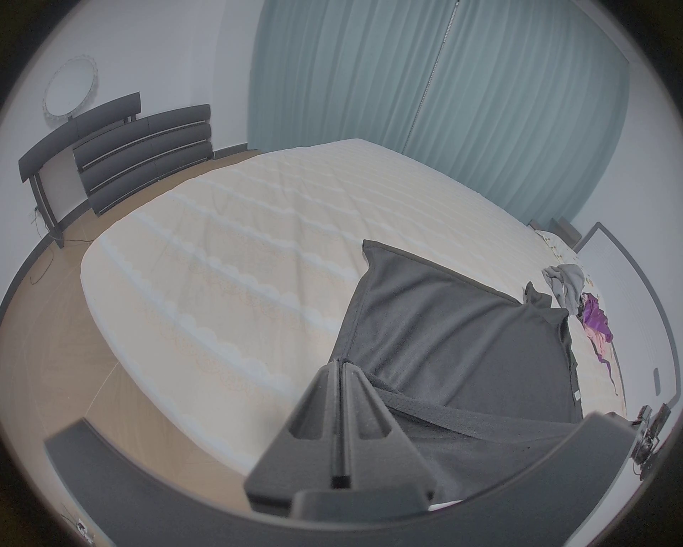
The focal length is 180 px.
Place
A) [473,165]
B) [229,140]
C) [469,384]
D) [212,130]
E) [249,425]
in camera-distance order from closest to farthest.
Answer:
[249,425] → [469,384] → [473,165] → [212,130] → [229,140]

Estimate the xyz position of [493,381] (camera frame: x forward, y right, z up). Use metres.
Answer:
(0.174, 0.199, -0.139)

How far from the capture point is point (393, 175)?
610 mm

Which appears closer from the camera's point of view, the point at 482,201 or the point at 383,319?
the point at 383,319

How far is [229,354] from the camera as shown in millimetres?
146

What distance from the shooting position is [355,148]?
81.6 centimetres

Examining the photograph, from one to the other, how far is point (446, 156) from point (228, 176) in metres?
1.51

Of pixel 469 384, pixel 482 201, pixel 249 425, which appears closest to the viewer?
pixel 249 425

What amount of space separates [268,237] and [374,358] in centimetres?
21.2

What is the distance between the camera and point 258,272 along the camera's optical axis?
21.1 centimetres

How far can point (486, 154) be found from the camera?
101.4 centimetres

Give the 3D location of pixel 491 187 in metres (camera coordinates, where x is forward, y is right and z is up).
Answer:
(1.150, 1.228, 0.701)

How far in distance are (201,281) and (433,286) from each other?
311 mm

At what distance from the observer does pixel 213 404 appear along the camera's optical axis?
0.12m

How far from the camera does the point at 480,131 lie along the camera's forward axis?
36.60 inches

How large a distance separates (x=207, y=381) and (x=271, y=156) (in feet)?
1.94

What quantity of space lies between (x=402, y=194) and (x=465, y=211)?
0.979 feet

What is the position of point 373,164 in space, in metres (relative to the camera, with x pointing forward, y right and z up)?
(0.655, 0.130, 0.428)

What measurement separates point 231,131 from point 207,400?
230.8cm

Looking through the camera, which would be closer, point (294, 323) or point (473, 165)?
point (294, 323)

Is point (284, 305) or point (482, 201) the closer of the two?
point (284, 305)

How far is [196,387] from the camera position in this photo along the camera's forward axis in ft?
0.39

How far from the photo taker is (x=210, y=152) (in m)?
1.39
